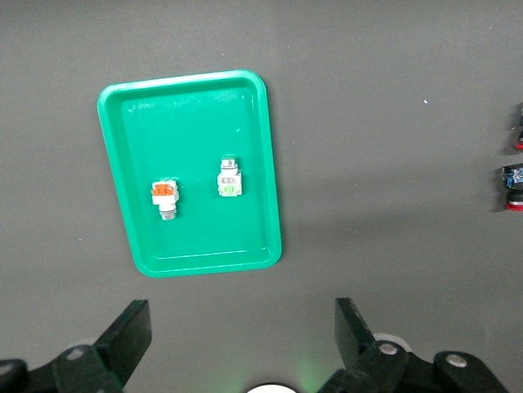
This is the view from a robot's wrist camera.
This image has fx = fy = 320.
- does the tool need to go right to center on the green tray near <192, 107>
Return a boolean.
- false
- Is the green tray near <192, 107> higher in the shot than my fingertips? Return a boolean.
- true
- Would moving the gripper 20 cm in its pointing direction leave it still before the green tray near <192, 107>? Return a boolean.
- true
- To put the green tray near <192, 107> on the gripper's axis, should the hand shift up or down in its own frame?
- up
